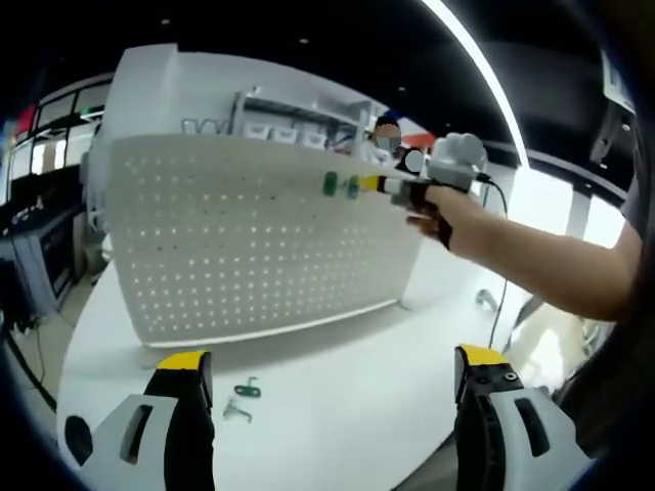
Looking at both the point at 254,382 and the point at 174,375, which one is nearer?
the point at 174,375

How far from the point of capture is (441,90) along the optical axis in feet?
7.40

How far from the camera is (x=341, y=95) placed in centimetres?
265.2

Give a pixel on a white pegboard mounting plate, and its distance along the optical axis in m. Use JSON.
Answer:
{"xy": [256, 240], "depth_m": 0.339}

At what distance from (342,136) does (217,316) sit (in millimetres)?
3198

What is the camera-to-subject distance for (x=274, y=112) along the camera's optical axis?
7.159 feet

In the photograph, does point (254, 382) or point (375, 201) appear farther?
point (375, 201)

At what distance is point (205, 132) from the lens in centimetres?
200.7

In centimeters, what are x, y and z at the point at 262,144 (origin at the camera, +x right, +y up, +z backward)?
(-10.0, 15.5, -28.3)

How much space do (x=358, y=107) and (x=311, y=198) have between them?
2.92 meters

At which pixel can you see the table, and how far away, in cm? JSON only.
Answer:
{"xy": [338, 368], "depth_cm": 37.3}

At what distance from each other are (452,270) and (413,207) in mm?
925

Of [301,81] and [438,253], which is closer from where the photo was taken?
[438,253]

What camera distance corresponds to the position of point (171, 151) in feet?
0.70

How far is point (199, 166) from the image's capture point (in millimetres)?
246

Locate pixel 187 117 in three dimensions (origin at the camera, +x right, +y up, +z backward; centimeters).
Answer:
(-168.7, 157.4, -179.6)

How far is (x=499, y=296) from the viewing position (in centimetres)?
79.7

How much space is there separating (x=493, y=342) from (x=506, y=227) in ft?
1.76

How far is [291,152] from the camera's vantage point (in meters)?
0.31
